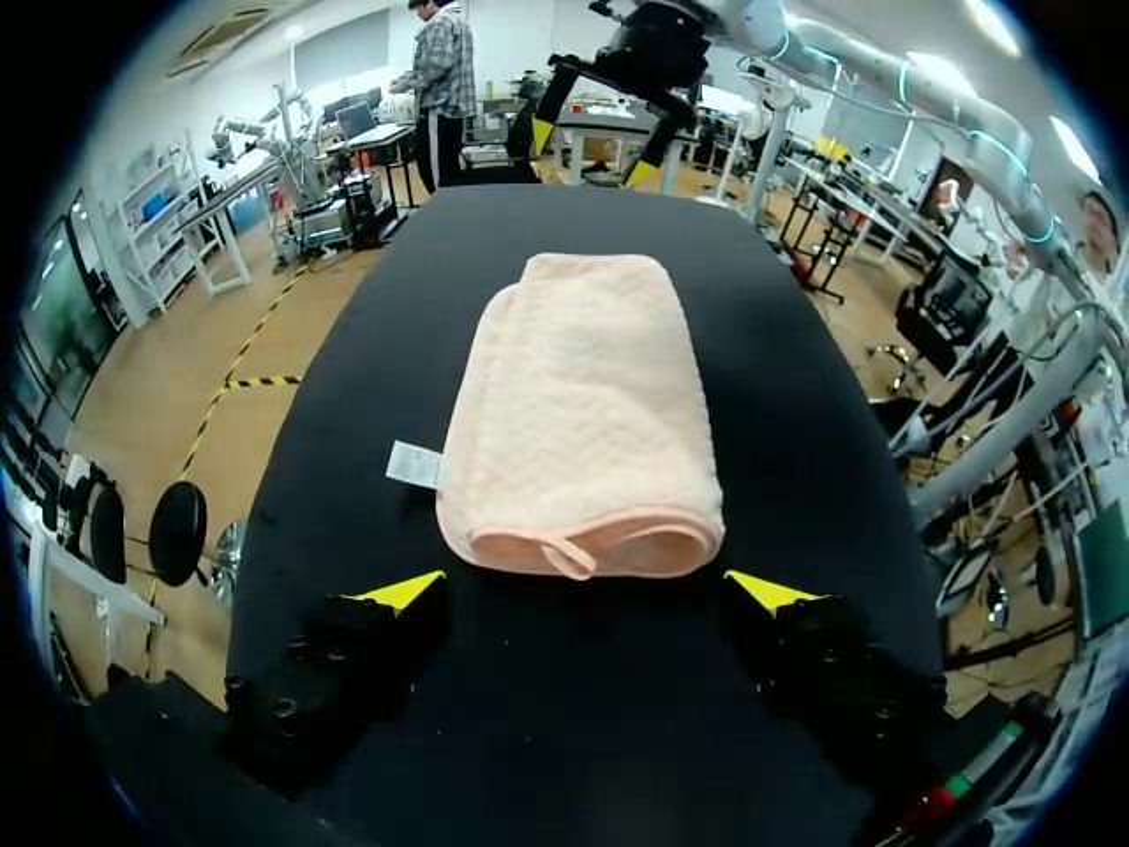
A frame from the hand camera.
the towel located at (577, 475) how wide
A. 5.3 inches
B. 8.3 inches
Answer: B
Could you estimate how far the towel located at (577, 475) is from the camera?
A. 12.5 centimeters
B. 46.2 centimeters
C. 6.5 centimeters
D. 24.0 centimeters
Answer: D
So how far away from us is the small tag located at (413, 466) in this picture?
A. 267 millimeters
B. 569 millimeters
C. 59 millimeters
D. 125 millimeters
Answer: A
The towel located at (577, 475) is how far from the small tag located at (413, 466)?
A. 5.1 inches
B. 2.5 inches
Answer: A
